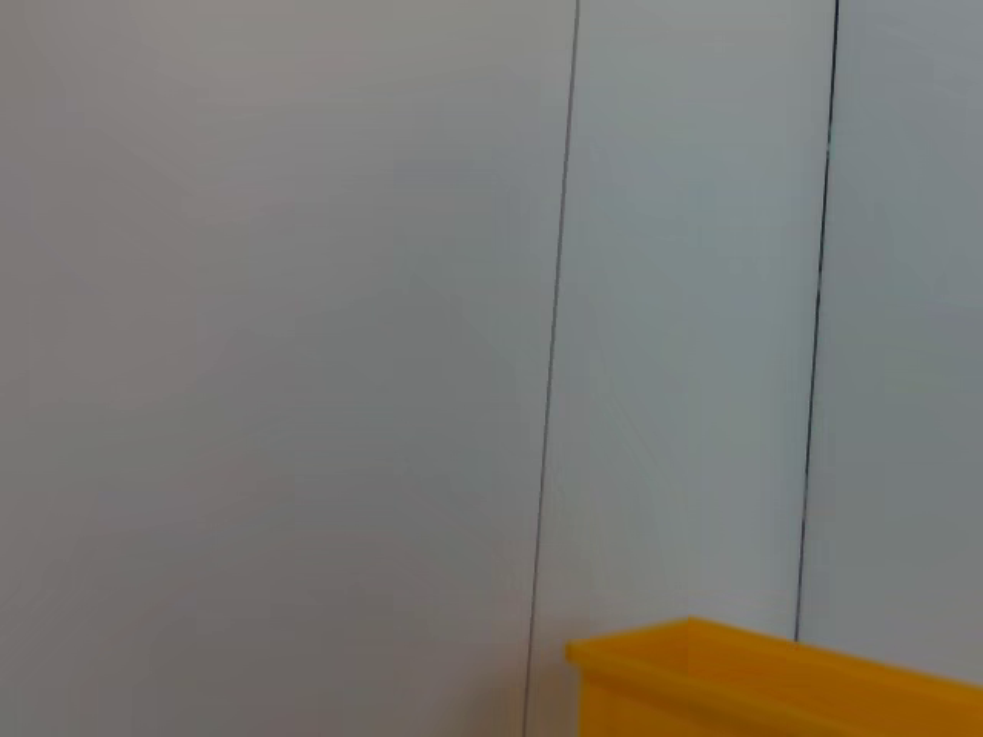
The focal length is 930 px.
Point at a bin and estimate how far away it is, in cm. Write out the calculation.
Location: (642, 668)
Edge pixels: (581, 677), (934, 677)
Size in the image = 934 - 581 = 353 px
Real size ≈ 19.2 cm
Distance from the camera = focal length × real size / size in the image = 930 × 19.2 / 353 = 50.6 cm
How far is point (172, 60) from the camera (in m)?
0.416
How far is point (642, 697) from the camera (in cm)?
49.5
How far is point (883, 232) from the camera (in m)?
0.870
